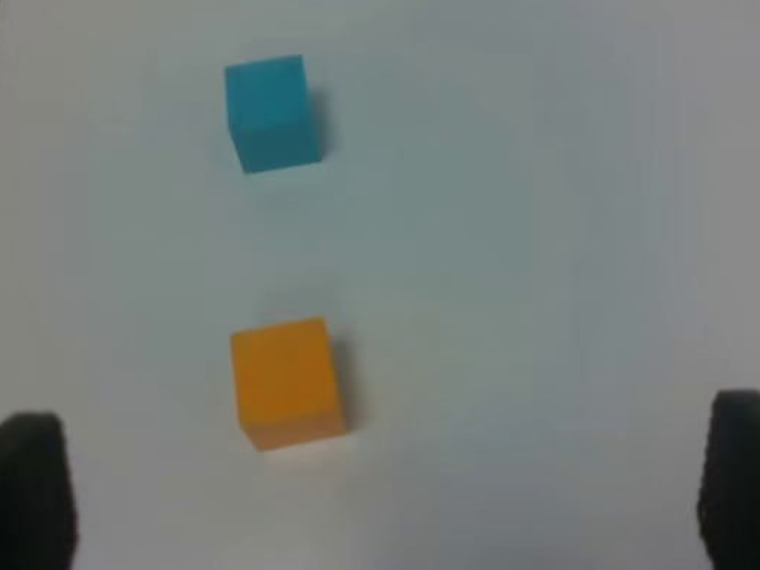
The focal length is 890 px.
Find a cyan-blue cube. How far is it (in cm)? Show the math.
Position in the image: (273, 126)
Edges: (261, 62), (279, 167)
Size in the image = √((279 - 261)² + (167 - 62)²) = 107 px
Physical size ≈ 4.7 cm
Distance = focal length × physical size / size in the image = 890 × 4.7 / 107 = 39.1 cm
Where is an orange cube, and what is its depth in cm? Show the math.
Position in the image: (284, 372)
Edges: (274, 325), (296, 443)
Size in the image = √((296 - 274)² + (443 - 325)²) = 120 px
Physical size ≈ 4.5 cm
Distance = focal length × physical size / size in the image = 890 × 4.5 / 120 = 33.4 cm
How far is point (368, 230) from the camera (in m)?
0.388
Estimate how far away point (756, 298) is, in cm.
36.4
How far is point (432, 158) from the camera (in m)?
0.407
